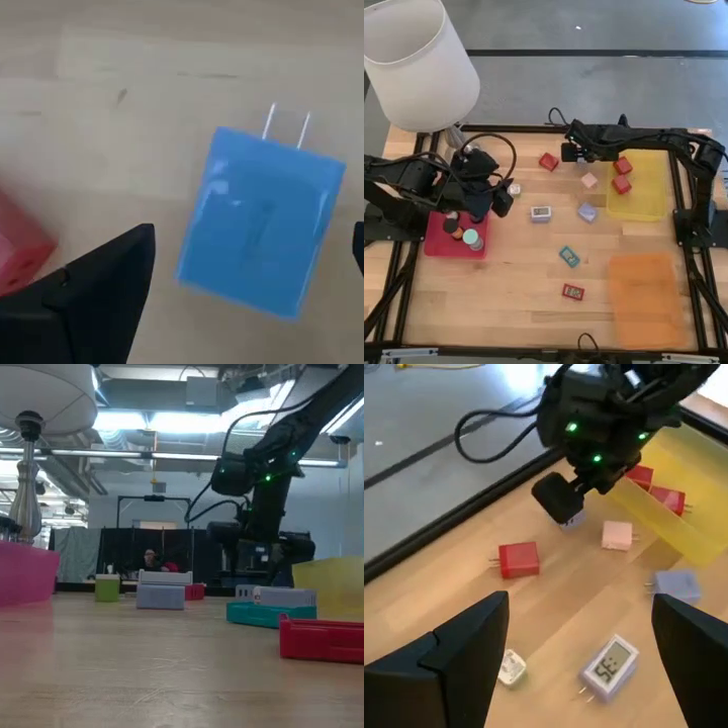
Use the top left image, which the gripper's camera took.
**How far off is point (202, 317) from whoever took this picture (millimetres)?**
141

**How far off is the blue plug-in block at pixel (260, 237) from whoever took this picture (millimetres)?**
108

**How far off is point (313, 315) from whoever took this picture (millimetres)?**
130

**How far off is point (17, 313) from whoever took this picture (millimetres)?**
58

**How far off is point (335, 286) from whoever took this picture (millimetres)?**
129

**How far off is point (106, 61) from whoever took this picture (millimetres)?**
154

